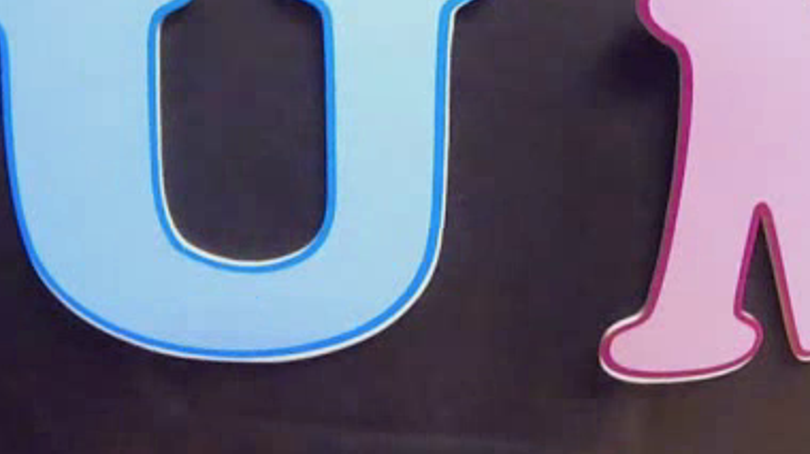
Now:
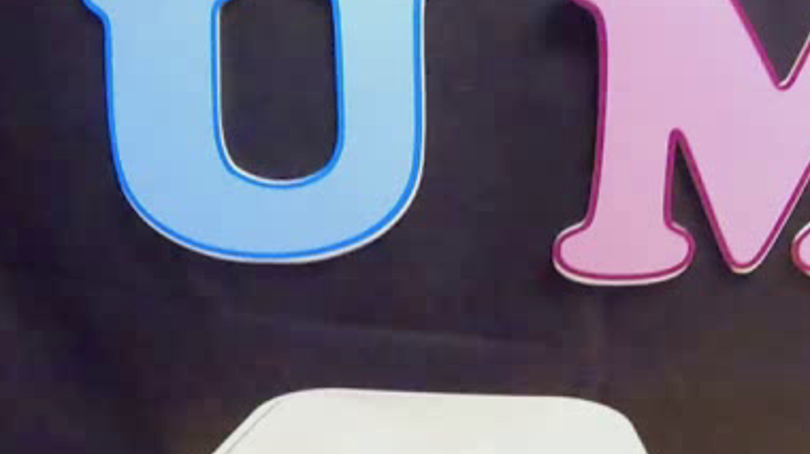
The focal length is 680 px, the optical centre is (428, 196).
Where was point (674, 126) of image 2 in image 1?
[760, 199]
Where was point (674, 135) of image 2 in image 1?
[759, 209]
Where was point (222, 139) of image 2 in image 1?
[166, 203]
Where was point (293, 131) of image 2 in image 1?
[264, 194]
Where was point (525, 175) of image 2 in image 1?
[565, 253]
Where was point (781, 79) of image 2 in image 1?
out of view
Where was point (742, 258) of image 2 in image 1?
out of view
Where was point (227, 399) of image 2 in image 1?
out of view
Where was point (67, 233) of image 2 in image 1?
out of view
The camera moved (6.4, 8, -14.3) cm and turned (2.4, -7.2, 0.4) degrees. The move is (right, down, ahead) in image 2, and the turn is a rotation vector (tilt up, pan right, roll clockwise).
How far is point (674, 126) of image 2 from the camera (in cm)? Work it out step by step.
Same point in image 1: (760, 199)
Lens distortion: too large to triangulate
Estimated depth ≈ 52.0 cm
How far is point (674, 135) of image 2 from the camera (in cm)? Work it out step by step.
Same point in image 1: (759, 209)
Lens distortion: too large to triangulate
Estimated depth ≈ 52.1 cm
